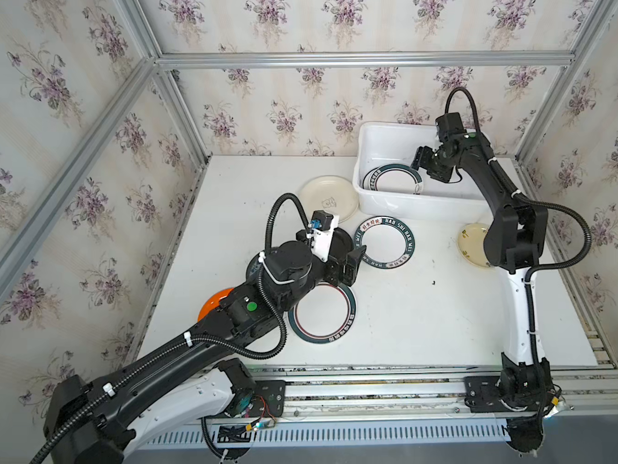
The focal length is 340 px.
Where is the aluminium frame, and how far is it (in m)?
(569, 59), 0.988 m
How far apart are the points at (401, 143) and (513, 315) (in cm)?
65.6
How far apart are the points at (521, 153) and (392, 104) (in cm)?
53.8
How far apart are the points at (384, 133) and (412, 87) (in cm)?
17.2
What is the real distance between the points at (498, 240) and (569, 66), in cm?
69.3
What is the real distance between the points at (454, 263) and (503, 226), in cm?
38.5
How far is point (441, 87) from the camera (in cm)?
110.6
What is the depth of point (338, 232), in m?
1.000
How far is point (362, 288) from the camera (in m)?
0.918
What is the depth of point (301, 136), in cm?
121.9
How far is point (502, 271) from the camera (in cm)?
65.6
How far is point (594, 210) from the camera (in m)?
0.939
